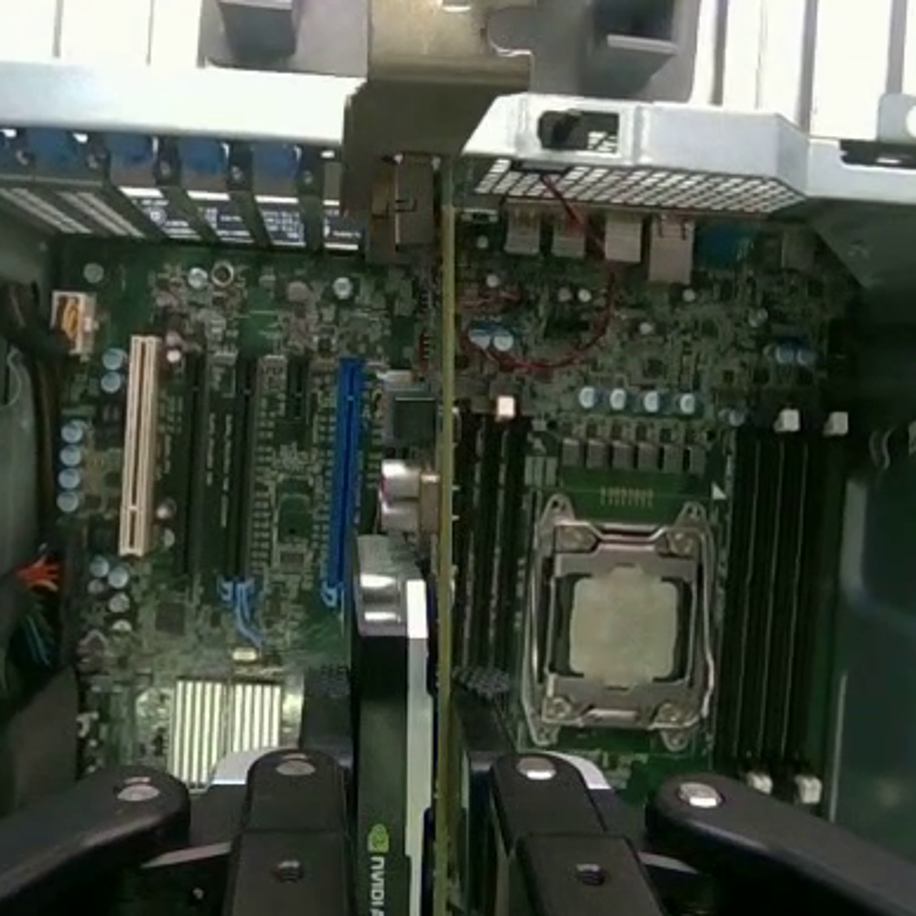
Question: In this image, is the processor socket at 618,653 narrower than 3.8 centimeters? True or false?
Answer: False

